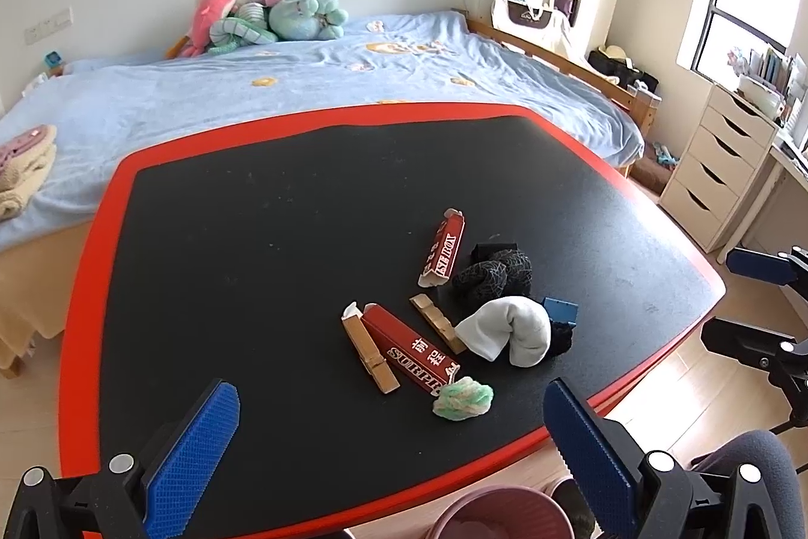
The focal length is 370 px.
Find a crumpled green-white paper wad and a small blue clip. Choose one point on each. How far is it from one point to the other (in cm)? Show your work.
Crumpled green-white paper wad: pixel (463, 397), depth ≈ 22.3 cm
Small blue clip: pixel (560, 309), depth ≈ 28.7 cm
Gap in the image plane ≈ 10.8 cm
Depth gap = 28.7 - 22.3 = 6.4 cm
Straight-line distance = √(gap in the image plane² + depth gap²) = √(10.8² + 6.4²) = 12.6 cm
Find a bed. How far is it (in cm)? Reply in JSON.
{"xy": [267, 79], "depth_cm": 81.9}
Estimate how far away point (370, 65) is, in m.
0.934
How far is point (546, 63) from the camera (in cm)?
110.2
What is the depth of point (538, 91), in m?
0.951
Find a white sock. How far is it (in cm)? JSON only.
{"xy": [508, 334], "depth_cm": 24.9}
